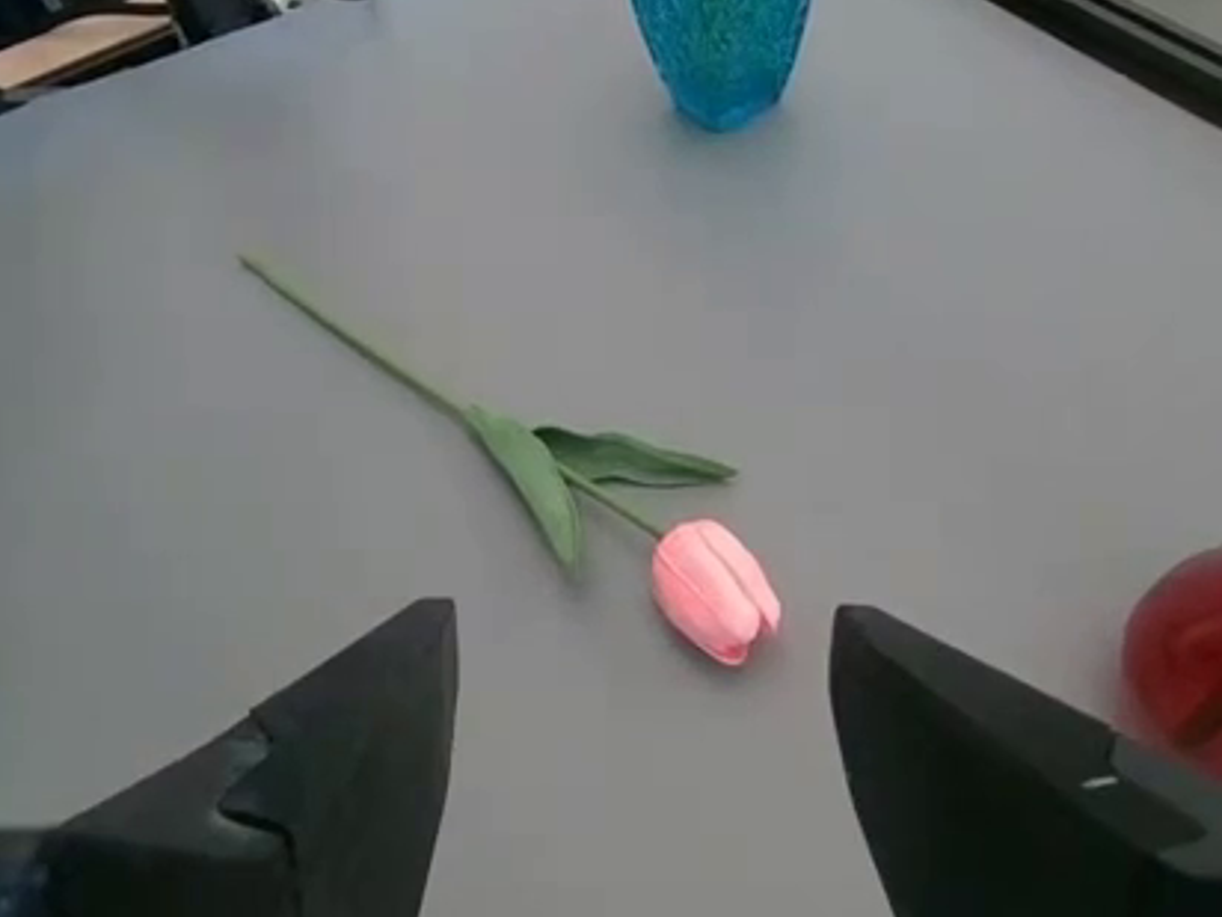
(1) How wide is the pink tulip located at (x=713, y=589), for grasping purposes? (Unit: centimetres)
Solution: About 4.5 centimetres
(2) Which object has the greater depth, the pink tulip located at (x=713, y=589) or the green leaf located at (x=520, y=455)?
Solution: The green leaf
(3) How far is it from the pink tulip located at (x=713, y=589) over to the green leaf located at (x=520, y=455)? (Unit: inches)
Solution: About 3.9 inches
